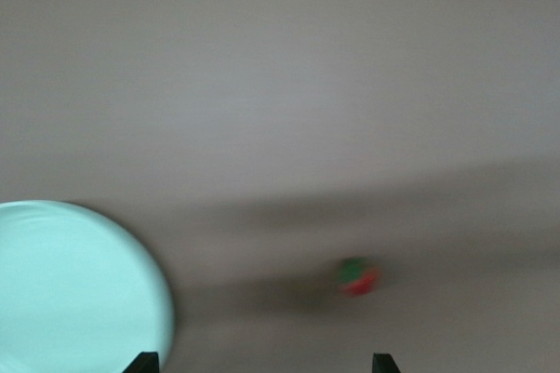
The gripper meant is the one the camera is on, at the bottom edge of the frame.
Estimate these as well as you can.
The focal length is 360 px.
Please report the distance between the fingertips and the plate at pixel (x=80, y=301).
Straight-line range from the fingertips to the plate at pixel (x=80, y=301): 9.2 inches.

